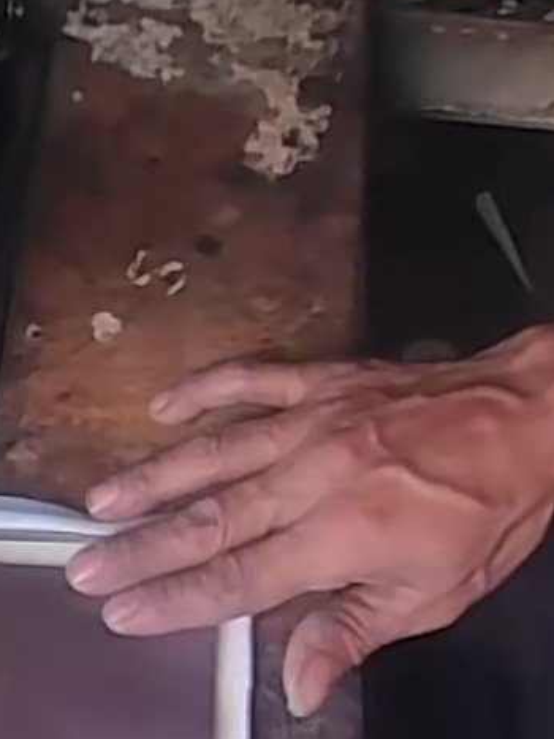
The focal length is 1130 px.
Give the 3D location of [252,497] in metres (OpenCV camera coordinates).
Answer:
(-0.009, 0.045, 0.409)

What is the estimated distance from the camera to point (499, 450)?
0.404m

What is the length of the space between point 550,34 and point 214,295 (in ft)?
0.954

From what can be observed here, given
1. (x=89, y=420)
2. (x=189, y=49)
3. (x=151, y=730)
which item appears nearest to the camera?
(x=151, y=730)

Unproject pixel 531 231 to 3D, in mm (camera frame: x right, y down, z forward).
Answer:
(308, -170, 1400)

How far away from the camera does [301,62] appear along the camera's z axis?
527 millimetres

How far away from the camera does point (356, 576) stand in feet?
1.310

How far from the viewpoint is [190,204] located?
493 millimetres

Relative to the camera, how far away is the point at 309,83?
0.523m

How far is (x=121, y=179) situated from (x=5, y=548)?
17.2 centimetres

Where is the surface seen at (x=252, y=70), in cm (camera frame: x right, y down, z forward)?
(-1.1, -14.1, 52.3)

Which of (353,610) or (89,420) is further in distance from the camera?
(89,420)

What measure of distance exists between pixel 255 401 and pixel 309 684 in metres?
0.105

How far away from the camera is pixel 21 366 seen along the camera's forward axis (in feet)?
1.513

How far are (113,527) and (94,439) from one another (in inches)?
1.56

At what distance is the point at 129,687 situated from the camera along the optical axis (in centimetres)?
40.2

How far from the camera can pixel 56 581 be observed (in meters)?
0.417

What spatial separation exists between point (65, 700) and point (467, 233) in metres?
1.041

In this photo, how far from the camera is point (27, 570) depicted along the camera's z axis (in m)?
0.418

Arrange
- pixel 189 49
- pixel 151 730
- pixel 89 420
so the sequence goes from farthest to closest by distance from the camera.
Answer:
1. pixel 189 49
2. pixel 89 420
3. pixel 151 730

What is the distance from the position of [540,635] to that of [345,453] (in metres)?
0.236

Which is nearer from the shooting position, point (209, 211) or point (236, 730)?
point (236, 730)
